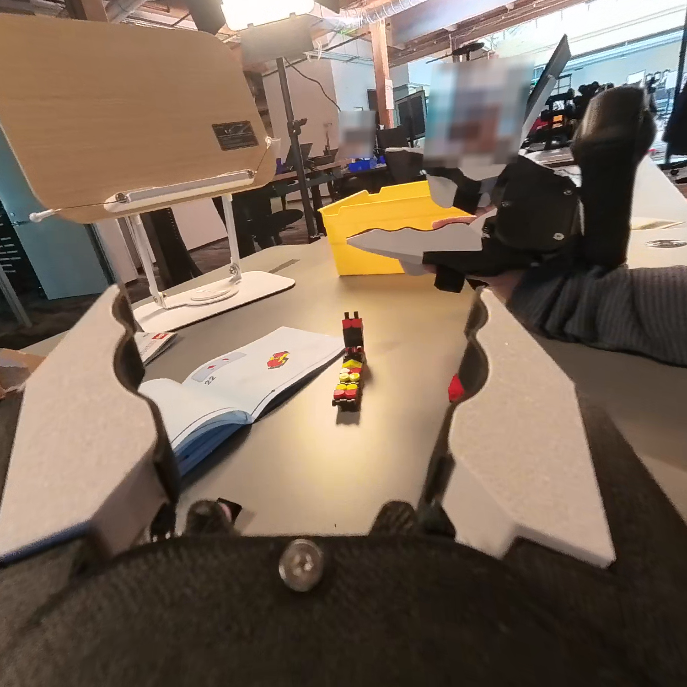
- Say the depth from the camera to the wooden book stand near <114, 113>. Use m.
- About 0.407 metres.
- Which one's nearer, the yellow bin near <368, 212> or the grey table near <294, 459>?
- The grey table.
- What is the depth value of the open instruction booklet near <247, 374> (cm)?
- About 31.4 centimetres.
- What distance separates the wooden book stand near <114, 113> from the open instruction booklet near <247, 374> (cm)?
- About 38.2 centimetres.
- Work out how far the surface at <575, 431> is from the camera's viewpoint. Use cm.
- About 8.1 centimetres.
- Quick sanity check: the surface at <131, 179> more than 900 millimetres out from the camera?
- No.
